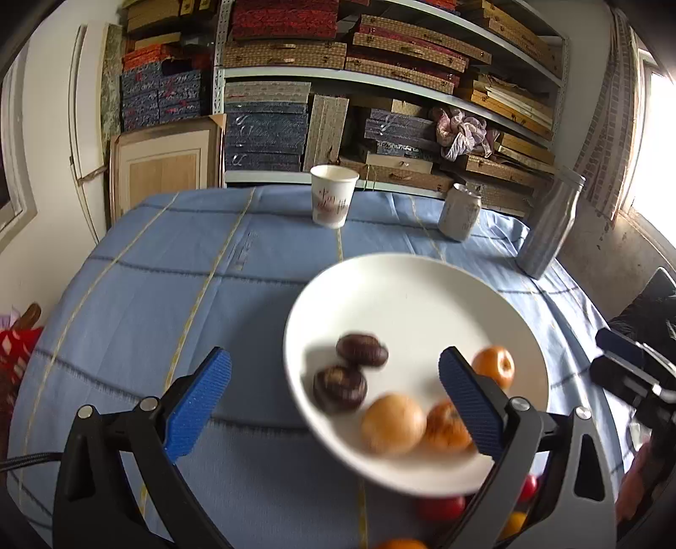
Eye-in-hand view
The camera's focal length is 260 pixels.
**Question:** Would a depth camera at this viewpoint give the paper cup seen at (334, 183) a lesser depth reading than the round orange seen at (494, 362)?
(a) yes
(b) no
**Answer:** b

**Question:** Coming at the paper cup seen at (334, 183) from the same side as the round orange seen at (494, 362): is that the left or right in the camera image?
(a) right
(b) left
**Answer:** a

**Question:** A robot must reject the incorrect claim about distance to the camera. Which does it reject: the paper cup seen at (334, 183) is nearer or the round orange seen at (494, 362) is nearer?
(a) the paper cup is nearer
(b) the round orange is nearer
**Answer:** a

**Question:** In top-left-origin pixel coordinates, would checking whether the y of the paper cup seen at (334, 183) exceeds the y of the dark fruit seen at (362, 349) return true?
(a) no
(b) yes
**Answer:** a

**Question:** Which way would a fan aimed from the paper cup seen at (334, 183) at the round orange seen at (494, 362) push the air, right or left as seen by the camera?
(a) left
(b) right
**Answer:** b

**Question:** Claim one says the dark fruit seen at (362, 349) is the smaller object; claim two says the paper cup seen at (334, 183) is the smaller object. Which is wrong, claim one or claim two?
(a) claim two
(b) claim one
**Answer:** a

